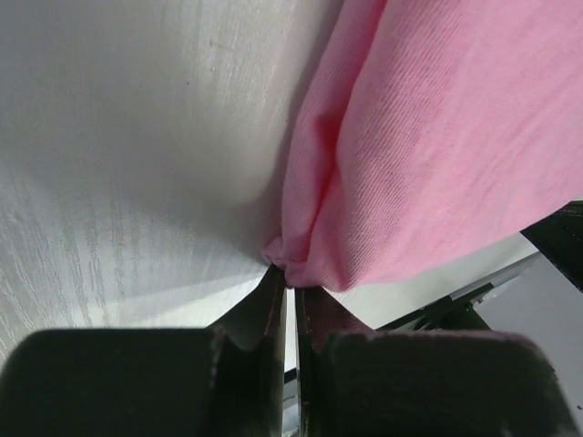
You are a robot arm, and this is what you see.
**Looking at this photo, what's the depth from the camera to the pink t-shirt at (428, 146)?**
about 9.3 centimeters

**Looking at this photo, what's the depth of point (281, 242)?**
about 12.8 centimeters

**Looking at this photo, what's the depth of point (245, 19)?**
about 6.6 centimeters

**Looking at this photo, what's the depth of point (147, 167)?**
about 8.1 centimeters

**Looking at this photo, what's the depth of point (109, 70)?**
about 6.1 centimeters

